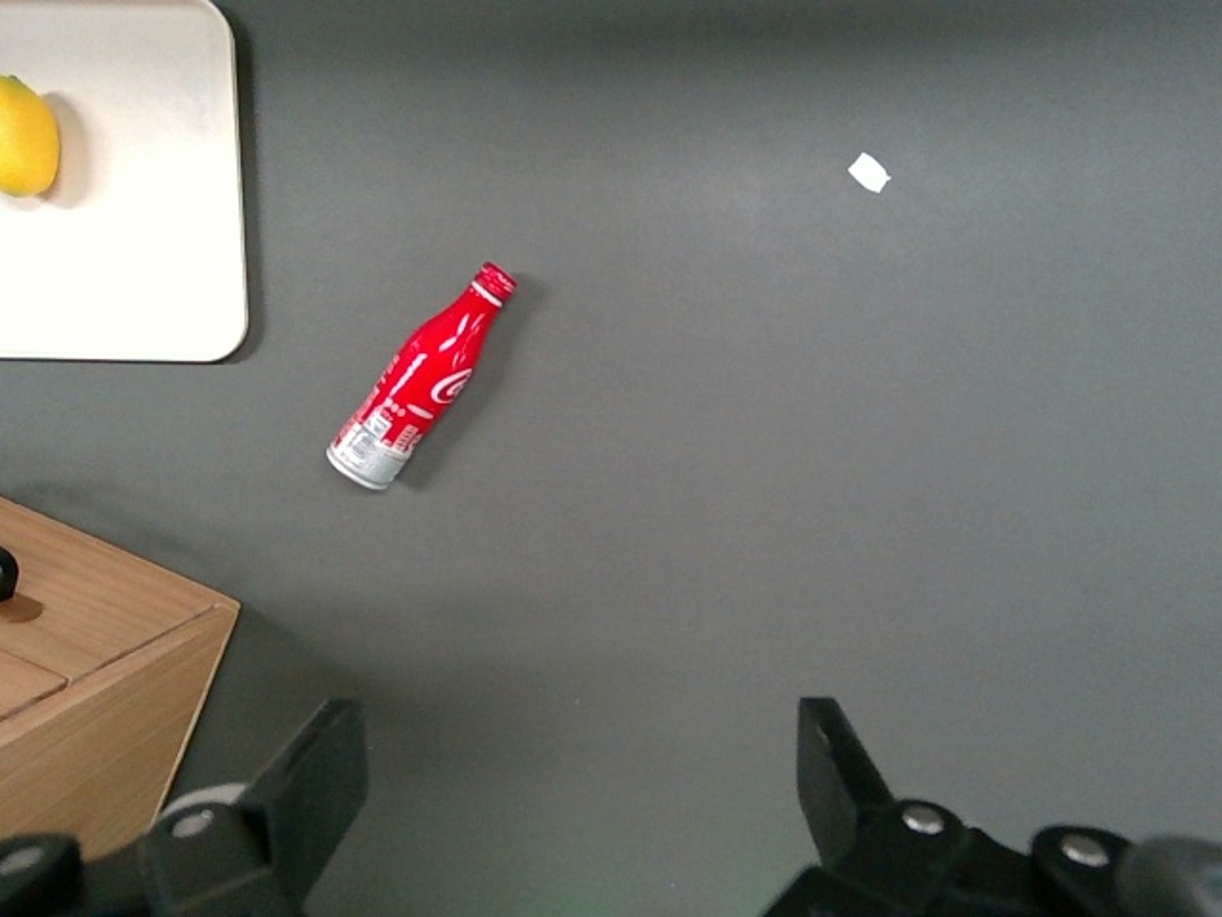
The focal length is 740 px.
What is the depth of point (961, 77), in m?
0.54
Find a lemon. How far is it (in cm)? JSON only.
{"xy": [31, 170], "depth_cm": 52.5}
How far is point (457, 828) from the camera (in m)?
0.62
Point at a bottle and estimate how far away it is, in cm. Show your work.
Position in the image: (430, 367)
Edges: (349, 479), (503, 269)
Span in the image = √((503 - 349)² + (479 - 269)²) = 260 px
True span ≈ 18.7 cm
Distance from the camera = focal length × true span / span in the image = 740 × 18.7 / 260 = 53.2 cm
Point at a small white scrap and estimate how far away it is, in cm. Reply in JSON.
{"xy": [871, 176], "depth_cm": 55.3}
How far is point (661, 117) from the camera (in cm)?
55.0
